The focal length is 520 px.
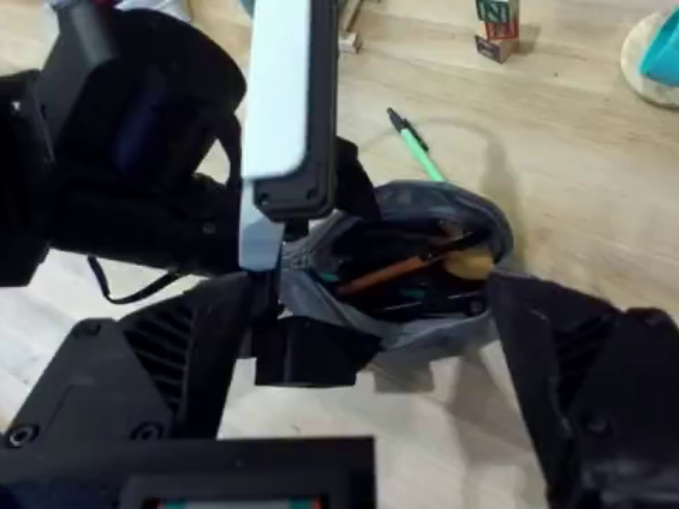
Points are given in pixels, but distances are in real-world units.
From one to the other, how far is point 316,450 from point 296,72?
5.49 inches

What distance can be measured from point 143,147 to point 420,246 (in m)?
0.270

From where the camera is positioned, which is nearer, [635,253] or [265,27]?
[265,27]

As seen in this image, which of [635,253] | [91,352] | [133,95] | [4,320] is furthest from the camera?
[4,320]

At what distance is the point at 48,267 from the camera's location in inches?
26.24

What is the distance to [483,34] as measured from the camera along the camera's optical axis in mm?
484

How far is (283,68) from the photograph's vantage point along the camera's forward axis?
19.2 centimetres

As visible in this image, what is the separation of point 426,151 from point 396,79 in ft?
0.313

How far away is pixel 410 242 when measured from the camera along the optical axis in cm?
45.1

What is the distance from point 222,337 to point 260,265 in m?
0.132

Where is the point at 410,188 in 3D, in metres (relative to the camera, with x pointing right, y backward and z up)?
(0.057, -0.406, 0.052)

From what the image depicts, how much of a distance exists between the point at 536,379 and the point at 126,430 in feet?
0.312

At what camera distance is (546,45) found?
492 millimetres

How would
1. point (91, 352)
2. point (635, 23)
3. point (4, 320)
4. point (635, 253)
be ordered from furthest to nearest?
point (4, 320) → point (635, 23) → point (635, 253) → point (91, 352)

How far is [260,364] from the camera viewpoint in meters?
0.321

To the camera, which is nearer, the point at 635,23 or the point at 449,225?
the point at 449,225

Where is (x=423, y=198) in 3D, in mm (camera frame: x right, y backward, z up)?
(68, -413, 45)

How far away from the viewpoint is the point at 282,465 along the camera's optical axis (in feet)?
0.312

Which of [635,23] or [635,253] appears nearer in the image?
[635,253]

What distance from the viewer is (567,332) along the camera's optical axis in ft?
0.417

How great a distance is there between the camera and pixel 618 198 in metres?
0.432

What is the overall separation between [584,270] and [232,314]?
35.7cm

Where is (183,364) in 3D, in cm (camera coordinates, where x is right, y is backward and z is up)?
(-4.1, -13.8, -2.9)
